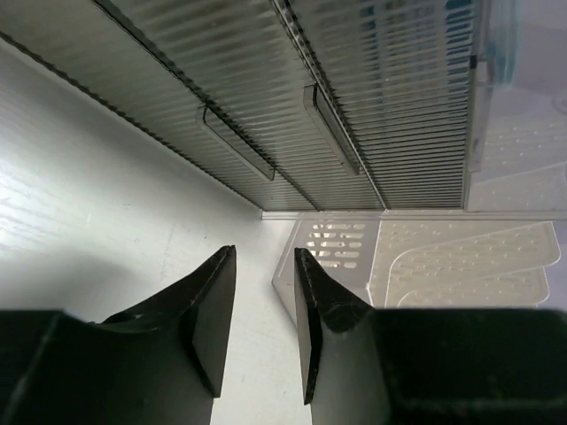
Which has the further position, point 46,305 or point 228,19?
point 46,305

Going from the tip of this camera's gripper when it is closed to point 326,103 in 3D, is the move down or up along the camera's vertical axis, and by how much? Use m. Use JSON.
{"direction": "up", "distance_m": 0.061}

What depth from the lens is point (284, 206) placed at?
283 mm

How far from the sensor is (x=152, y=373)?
0.183 feet

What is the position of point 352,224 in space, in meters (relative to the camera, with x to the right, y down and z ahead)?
(0.076, 0.009, 0.351)

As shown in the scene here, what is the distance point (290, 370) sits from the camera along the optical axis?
14.20 inches

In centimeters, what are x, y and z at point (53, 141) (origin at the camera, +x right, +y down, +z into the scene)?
(-9.6, -3.2, 14.7)

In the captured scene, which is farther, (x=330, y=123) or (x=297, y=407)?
(x=297, y=407)

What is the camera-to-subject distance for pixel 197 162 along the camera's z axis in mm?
219

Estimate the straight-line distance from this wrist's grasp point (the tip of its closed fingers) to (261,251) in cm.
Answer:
16.1

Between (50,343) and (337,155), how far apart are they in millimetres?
156

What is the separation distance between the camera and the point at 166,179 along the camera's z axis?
0.207 m

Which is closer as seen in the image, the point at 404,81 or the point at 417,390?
the point at 417,390

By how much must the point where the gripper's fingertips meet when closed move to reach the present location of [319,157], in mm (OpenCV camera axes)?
(28, -48, 35)

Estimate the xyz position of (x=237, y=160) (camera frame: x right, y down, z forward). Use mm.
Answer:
(-23, -32, 205)

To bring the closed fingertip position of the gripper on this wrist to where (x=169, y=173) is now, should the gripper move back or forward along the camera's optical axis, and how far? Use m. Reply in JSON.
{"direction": "forward", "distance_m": 0.059}

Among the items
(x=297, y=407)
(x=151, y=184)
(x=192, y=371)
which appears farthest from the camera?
(x=297, y=407)

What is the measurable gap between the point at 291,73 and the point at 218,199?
0.473ft

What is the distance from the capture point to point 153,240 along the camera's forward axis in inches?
7.78

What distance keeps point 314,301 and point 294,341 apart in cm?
30.8

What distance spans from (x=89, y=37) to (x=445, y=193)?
20.0 cm

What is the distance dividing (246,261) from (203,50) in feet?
0.637

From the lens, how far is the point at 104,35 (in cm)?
11.6

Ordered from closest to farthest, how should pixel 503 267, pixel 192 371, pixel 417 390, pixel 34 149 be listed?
pixel 417 390
pixel 192 371
pixel 34 149
pixel 503 267

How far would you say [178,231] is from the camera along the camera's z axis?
0.216m

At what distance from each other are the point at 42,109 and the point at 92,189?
39 mm

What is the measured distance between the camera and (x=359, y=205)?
25.6 centimetres
